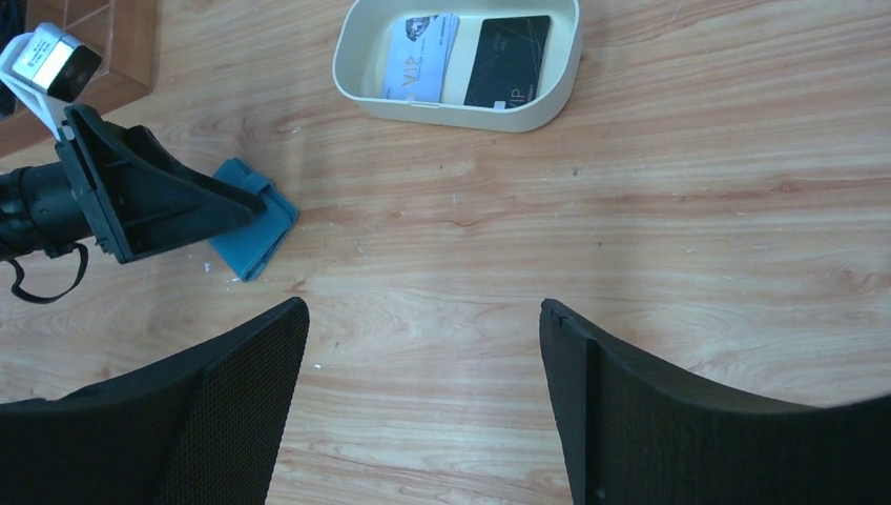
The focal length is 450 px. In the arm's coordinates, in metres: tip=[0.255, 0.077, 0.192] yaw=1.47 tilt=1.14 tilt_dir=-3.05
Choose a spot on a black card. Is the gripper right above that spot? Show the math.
Black card: pixel (502, 88)
Where the gripper would land: (533, 334)
Gap right in the picture ~ -0.012 m
Gap up in the picture ~ 0.182 m
Picture right, in the arm's axes = (cos(yaw), sin(yaw)) = (cos(1.47), sin(1.47)) = (0.101, 0.995)
Picture up, in the arm's axes = (-sin(yaw), cos(yaw)) = (-0.995, 0.101)
Move = gap right * picture right + gap up * picture up = -0.012 * (0.101, 0.995) + 0.182 * (-0.995, 0.101) = (-0.182, 0.006) m
Target = tip + move = (0.255, 0.077) + (-0.182, 0.006) = (0.073, 0.083) m
Length of the move = sqrt((-0.182)**2 + 0.006**2) = 0.182 m
Lined up (within 0.02 m)? 0.182 >= 0.02, so no
